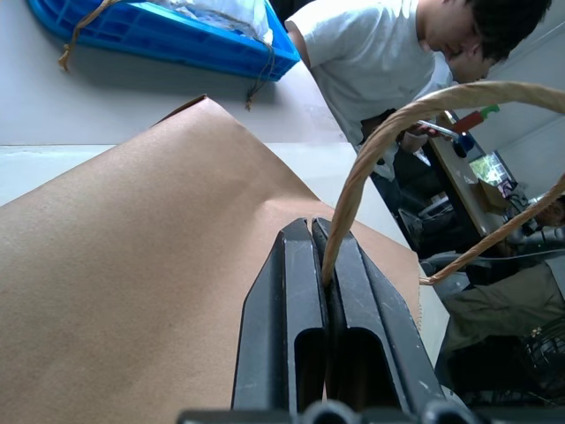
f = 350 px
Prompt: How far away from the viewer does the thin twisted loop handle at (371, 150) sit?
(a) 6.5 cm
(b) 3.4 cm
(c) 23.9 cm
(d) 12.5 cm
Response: a

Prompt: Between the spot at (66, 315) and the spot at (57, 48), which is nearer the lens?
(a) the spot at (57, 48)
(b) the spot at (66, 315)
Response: b

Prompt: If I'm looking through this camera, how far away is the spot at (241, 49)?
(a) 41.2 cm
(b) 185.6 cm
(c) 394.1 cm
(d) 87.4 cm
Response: a

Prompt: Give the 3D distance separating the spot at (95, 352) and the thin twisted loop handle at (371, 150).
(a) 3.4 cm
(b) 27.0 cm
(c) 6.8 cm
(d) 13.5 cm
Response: d

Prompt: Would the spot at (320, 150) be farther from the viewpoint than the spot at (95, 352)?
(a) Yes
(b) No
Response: a

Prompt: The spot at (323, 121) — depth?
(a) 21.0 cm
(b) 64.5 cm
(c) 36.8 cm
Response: b

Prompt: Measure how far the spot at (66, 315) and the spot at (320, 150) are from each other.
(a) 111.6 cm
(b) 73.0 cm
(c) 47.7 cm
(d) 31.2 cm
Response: c

